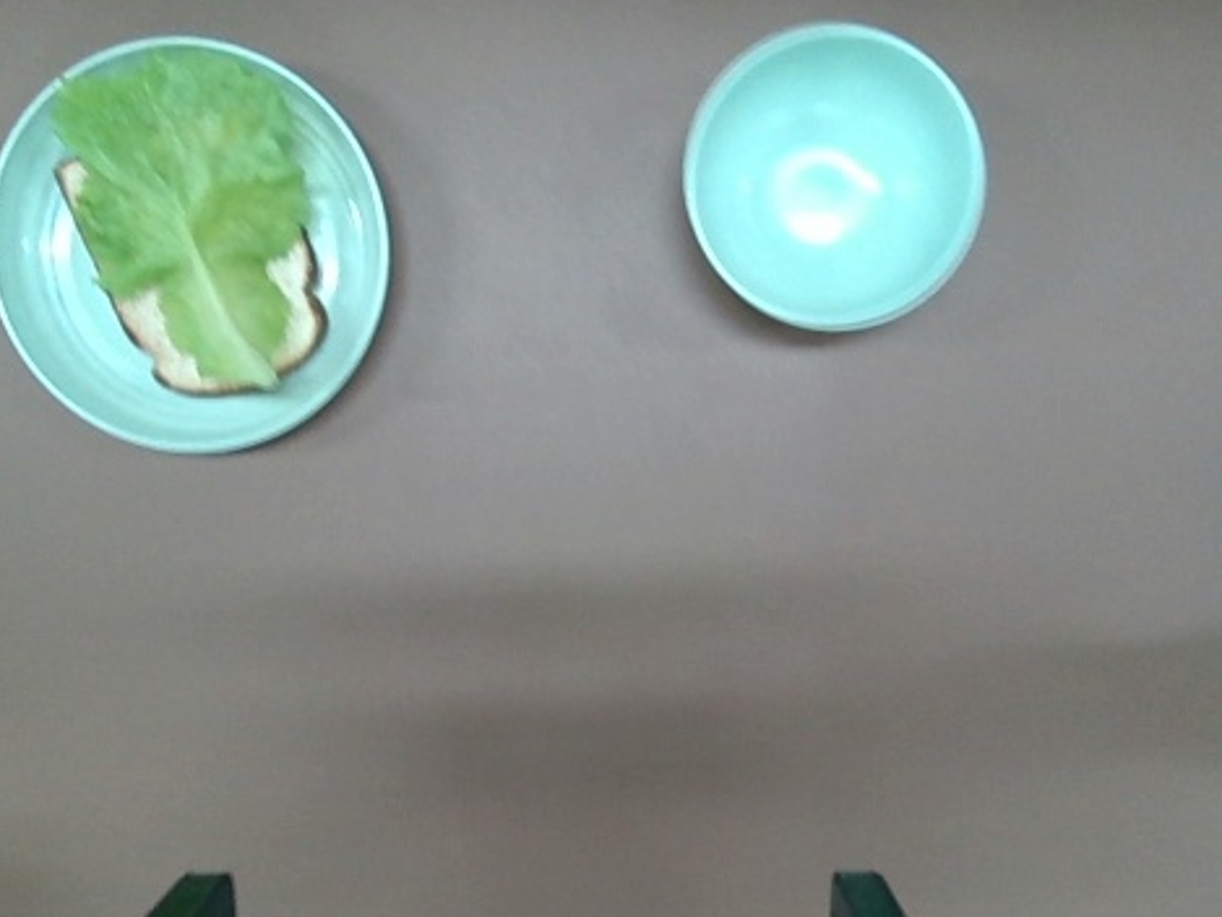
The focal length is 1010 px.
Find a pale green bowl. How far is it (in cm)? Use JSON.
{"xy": [832, 152], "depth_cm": 49.9}
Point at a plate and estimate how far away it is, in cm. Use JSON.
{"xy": [61, 321], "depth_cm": 51.4}
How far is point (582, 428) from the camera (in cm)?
53.0
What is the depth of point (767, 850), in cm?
55.3
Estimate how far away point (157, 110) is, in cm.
48.1
